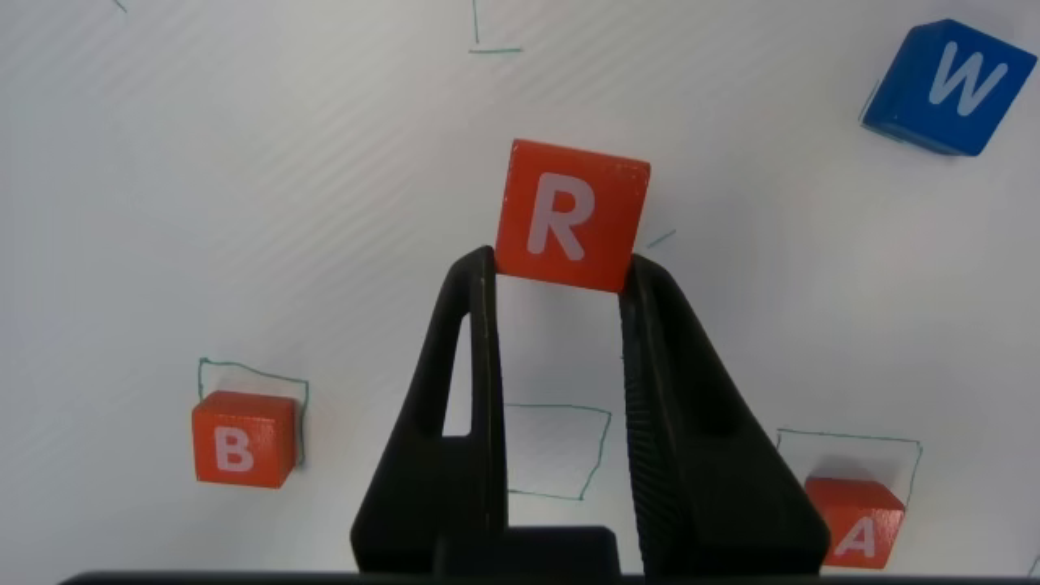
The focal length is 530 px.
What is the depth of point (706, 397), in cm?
8.7
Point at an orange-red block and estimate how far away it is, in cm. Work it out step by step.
Pixel: (244, 423)
Edges: (240, 483), (246, 394)
Size in pixels = √((246 - 240)² + (483 - 394)²) = 89 px
Physical size ≈ 3.1 cm
Depth = focal length · physical size / size in pixels = 530 · 3.1 / 89 = 18.5 cm
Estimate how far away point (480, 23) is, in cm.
15.5
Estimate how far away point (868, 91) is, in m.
0.161
